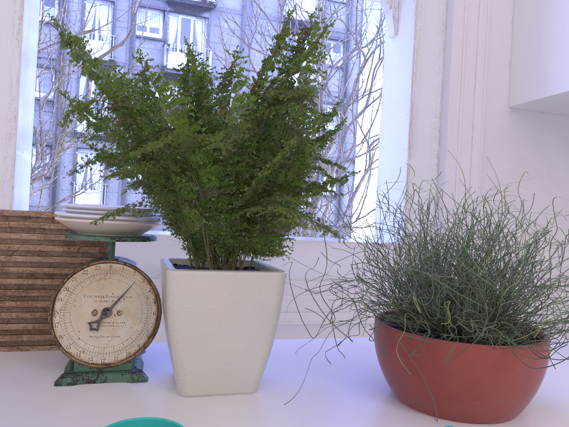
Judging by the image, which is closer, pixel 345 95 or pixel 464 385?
pixel 464 385

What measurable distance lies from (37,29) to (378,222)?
1.12m

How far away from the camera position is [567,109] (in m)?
1.49

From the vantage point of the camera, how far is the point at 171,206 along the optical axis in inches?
25.5

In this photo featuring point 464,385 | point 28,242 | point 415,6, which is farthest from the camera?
point 415,6

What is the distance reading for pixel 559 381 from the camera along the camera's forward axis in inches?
32.3

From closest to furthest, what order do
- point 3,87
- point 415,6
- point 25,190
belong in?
point 3,87, point 25,190, point 415,6

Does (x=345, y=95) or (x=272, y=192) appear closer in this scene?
(x=272, y=192)

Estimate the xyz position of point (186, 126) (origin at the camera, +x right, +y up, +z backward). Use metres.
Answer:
(-0.11, 0.10, -0.57)

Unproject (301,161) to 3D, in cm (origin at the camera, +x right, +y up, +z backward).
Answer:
(2, 7, -70)

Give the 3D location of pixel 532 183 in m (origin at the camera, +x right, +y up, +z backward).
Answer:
(0.77, 0.09, -1.53)

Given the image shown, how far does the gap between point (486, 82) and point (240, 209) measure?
1107mm

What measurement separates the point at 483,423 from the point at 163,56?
4371 mm

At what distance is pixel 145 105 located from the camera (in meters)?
0.56

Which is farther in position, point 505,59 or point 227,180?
point 505,59

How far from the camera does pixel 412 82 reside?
4.72ft

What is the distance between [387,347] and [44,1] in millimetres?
4534

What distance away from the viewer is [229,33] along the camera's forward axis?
15.1 ft

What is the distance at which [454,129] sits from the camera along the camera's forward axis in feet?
4.73

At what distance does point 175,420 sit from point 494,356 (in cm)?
39

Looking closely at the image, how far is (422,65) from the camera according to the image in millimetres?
1447

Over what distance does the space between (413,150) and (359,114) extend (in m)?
1.52

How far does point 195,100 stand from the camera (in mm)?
640
